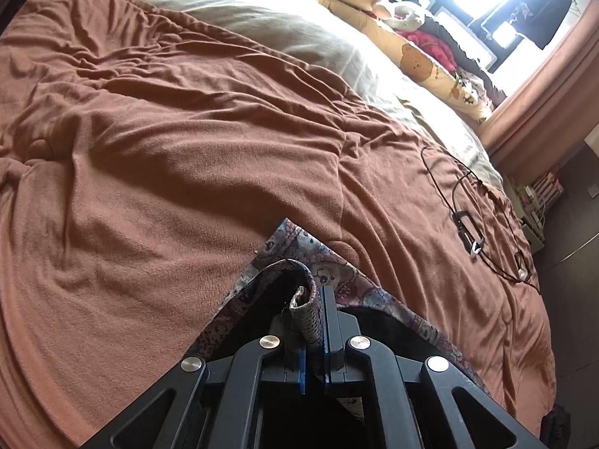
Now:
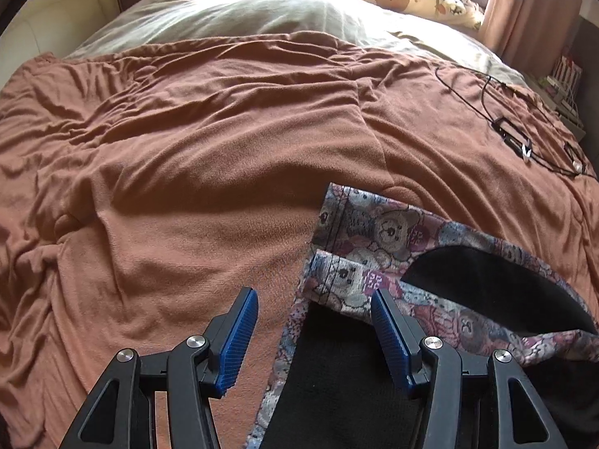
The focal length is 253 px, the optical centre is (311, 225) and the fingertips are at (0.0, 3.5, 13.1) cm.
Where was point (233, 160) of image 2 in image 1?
[211, 162]
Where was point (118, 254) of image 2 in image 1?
[77, 203]
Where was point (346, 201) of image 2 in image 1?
[294, 239]
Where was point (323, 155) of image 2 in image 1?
[289, 191]
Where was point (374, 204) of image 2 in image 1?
[317, 250]
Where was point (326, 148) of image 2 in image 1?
[295, 185]
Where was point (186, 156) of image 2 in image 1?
[172, 139]
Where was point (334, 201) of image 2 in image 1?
[283, 235]
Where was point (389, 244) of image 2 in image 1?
[318, 289]
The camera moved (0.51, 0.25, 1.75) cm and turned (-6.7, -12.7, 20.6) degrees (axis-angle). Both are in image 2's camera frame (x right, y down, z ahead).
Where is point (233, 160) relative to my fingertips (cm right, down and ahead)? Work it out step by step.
Same point in image 1: (211, 162)
Lens distortion: too large to triangulate
Depth by eye ≈ 23.6 cm
Right of the camera ≈ -7.7 cm
Down from the camera ≈ -6.5 cm
From the fingertips = (right, down, depth) - fingertips = (-7.7, -6.5, 23.6) - (0.0, 3.5, 13.1) = (-7.7, -10.0, 10.5) cm
Between the fingers? no
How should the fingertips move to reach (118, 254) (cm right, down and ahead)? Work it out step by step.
Same point in image 1: (77, 203)
Lens distortion: too large to triangulate
Depth by eye ≈ 18.5 cm
Right of the camera ≈ -18.1 cm
Down from the camera ≈ 2.7 cm
From the fingertips = (right, down, depth) - fingertips = (-18.1, 2.7, 18.5) - (0.0, 3.5, 13.1) = (-18.1, -0.8, 5.4) cm
Between the fingers? no
